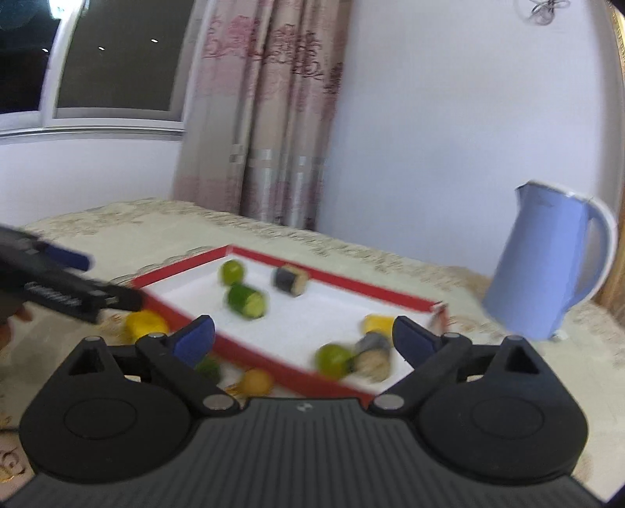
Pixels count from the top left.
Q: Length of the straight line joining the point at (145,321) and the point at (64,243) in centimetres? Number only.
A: 32.7
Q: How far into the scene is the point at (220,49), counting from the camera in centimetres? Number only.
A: 81.4
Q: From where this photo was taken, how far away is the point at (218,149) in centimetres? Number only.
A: 92.3
